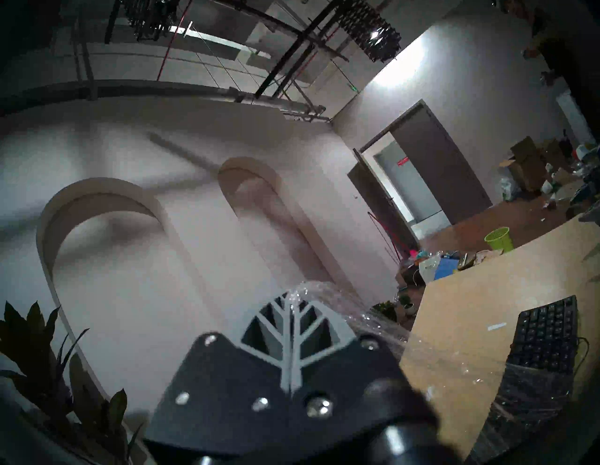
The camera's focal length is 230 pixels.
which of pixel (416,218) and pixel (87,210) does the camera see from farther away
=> Pixel (416,218)
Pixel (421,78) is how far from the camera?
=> About 11.2 ft
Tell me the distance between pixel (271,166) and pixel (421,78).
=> About 10.5 ft
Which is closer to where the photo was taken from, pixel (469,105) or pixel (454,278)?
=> Pixel (454,278)
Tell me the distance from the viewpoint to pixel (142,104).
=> About 5.9 ft
